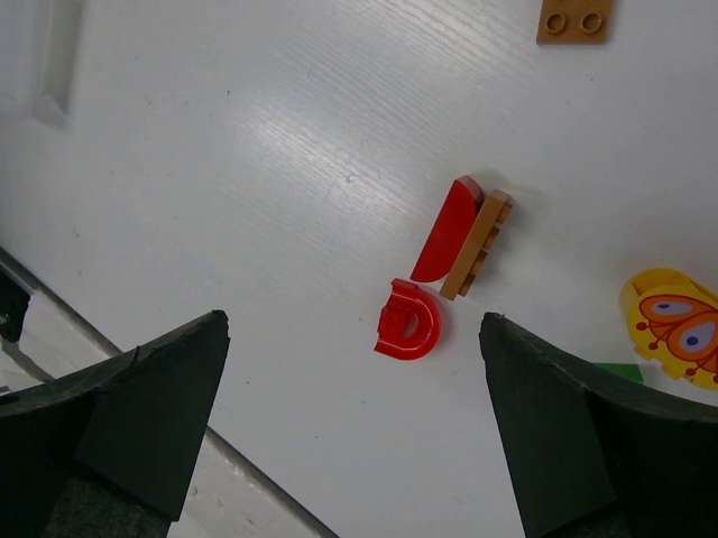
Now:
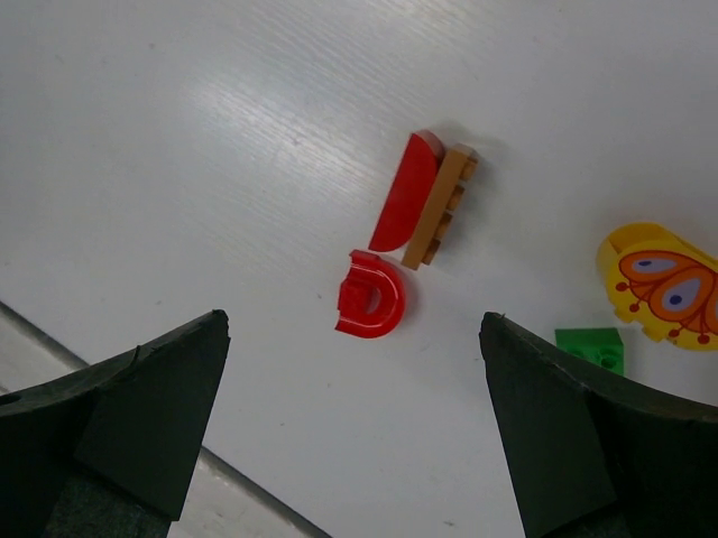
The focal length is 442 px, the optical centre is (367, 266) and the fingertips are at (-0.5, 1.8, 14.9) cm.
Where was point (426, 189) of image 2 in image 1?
[466, 229]
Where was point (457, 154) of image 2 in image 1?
[494, 199]
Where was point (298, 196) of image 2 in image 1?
[348, 228]
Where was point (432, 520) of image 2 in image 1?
out of view
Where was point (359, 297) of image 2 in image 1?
[398, 321]
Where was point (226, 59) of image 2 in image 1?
[292, 106]
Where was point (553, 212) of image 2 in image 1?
[581, 254]
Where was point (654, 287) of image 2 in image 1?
[672, 328]
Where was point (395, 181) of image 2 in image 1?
[437, 219]
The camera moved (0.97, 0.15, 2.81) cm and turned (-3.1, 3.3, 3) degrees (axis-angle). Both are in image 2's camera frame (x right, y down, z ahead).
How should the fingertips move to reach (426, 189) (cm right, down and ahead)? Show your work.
In image 1: (466, 229)
Lens distortion: small, but there's too little parallax to triangulate reliably
Estimated depth ≈ 21.2 cm
Right of the camera = (x − centre x) × depth ÷ focal length = (426 − 367) × 21.2 ÷ 442 = 2.8 cm
Down from the camera = (y − centre y) × depth ÷ focal length = (189 − 266) × 21.2 ÷ 442 = -3.7 cm
Offset = (right, down, depth) − fingertips = (2.8, -3.7, 21.2) − (-0.5, 1.8, 14.9) = (3.3, -5.5, 6.3) cm
Would the fingertips close on that exact spot? no
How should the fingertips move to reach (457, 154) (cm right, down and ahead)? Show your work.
In image 1: (494, 199)
Lens distortion: small
Without the rotation = (494, 199) rotated by (3.1, -3.3, -3) degrees = (464, 170)
Disparity in y = 170 − 154 = 16 px
Pixels from centre = 170 − 266 = -96 px
Depth = (focal length × move down − pixels from centre × move ahead) ÷ disparity = (442 × 0.15 − (-96) × 2.81) ÷ 16 = (66.3 − (-269.76)) ÷ 16 = 336.06 ÷ 16 = 21.0 cm
Right of the camera = (x − centre x) × depth ÷ focal length = (457 − 367) × 21.0 ÷ 442 = 4.3 cm
Down from the camera = (y − centre y) × depth ÷ focal length = (154 − 266) × 21.0 ÷ 442 = -5.3 cm
Offset = (right, down, depth) − fingertips = (4.3, -5.3, 21.0) − (-0.5, 1.8, 14.9) = (4.8, -7.1, 6.1) cm
Would the fingertips close on that exact spot? no
